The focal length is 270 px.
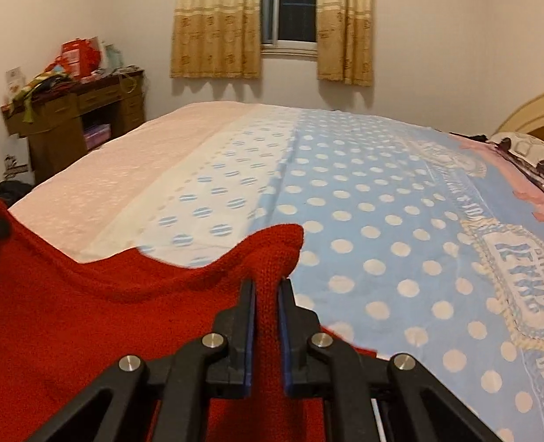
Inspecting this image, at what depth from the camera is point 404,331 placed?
0.244 metres

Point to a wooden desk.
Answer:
[85,122]

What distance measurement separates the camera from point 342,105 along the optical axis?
189.6 centimetres

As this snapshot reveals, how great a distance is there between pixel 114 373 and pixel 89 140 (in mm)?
2050

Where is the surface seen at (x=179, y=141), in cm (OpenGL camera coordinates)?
(-25.7, 22.0, -69.9)

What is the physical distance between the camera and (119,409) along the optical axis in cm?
4.6

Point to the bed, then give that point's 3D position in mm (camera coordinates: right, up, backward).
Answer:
(392, 201), at (223, 36, -466)

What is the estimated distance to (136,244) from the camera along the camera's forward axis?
0.342m

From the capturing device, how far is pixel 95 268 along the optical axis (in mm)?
284

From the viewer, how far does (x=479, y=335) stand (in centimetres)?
22.1

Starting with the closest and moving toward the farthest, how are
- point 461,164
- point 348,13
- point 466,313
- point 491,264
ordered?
point 466,313 → point 491,264 → point 461,164 → point 348,13

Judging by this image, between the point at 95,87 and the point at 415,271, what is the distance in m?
2.060

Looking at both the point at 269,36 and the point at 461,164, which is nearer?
the point at 461,164

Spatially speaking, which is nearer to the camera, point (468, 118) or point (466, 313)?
point (466, 313)

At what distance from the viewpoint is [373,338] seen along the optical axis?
240 mm

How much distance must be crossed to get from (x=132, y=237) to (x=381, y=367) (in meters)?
0.371

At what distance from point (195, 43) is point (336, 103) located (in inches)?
47.21

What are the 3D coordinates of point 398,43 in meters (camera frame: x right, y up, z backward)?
(0.952, 1.307, -1.529)

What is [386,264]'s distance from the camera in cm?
33.0

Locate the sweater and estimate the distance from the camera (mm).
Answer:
(85, 324), 195 mm
